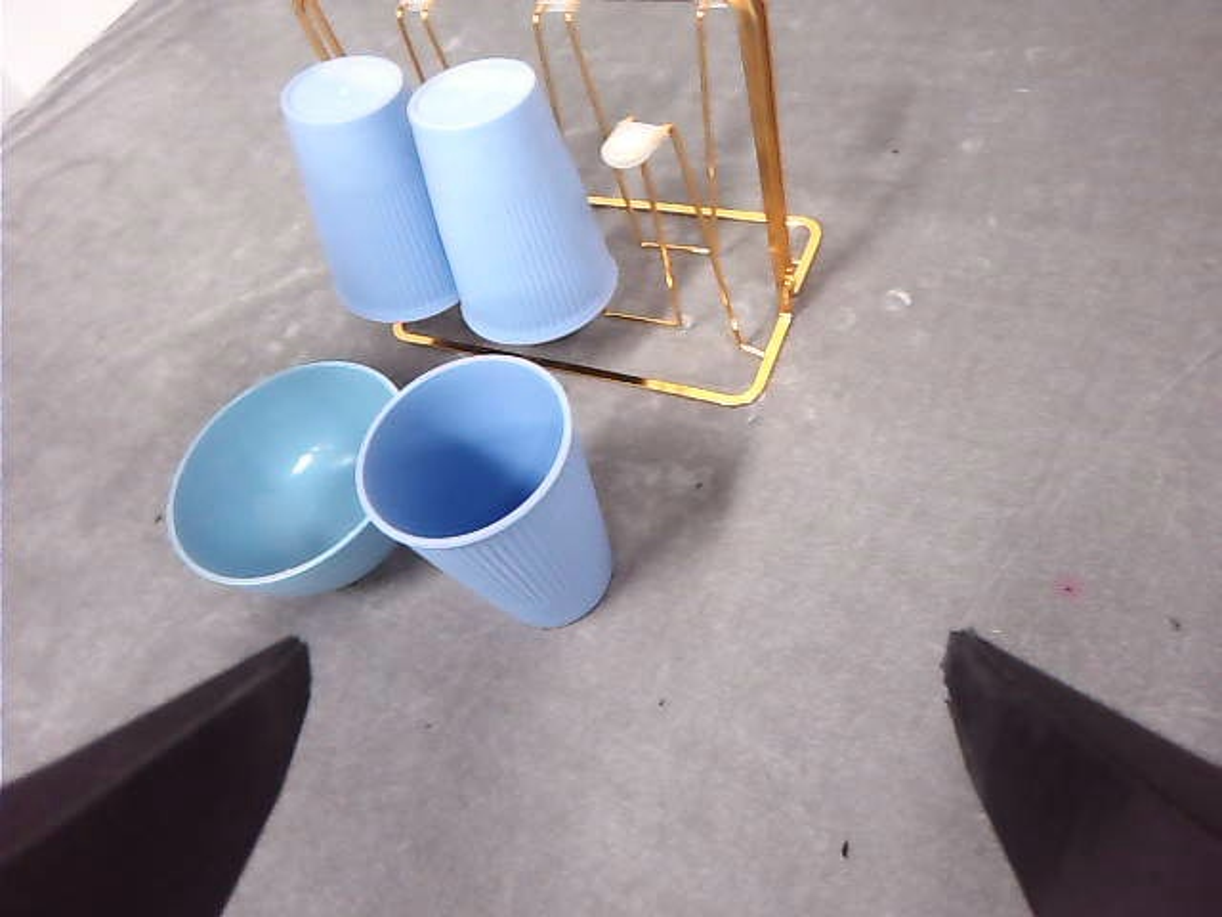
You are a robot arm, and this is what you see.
**Question:** what depth is the cup at
(in cm) Tell me briefly.
**Answer:** The camera is 37.2 cm from the cup.

**Question:** How much is the width of the cup? (in cm) Tell me briefly.
**Answer:** Approximately 10.8 cm.

